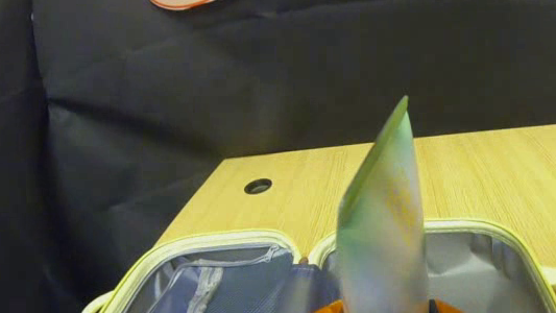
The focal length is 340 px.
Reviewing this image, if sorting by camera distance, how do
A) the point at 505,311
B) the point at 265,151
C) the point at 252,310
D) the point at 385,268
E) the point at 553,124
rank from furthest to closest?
the point at 265,151 > the point at 553,124 > the point at 252,310 > the point at 505,311 > the point at 385,268

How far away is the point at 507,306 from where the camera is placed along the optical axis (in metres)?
0.229

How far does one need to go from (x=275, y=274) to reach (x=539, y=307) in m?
0.274

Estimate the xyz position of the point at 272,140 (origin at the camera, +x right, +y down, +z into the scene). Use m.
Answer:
(-0.013, -0.040, 0.742)

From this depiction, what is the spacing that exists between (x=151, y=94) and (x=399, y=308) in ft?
2.529

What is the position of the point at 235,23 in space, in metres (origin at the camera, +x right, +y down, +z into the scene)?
(-0.101, -0.286, 0.597)

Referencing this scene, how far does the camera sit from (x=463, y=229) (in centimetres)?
29.5

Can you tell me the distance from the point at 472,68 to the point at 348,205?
21.89 inches

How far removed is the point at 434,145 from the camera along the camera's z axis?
1.939ft

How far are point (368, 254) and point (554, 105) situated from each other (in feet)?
2.136

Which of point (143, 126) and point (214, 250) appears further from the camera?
point (143, 126)

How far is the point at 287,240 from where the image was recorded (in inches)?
14.51

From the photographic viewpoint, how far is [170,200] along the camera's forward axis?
2.707ft

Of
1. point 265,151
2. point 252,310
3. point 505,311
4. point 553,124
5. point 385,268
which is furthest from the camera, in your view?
point 265,151

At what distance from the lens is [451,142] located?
22.97 inches

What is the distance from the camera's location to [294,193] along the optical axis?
1.909 ft

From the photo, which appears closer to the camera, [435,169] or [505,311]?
[505,311]

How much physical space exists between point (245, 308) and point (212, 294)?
0.053 m

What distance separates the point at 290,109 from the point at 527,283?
55.9 centimetres

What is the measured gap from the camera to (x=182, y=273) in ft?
1.298

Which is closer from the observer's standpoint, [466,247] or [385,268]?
[385,268]

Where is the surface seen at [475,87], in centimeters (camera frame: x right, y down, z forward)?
(35.6, -15.2, 51.9)

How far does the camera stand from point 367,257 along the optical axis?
93 millimetres
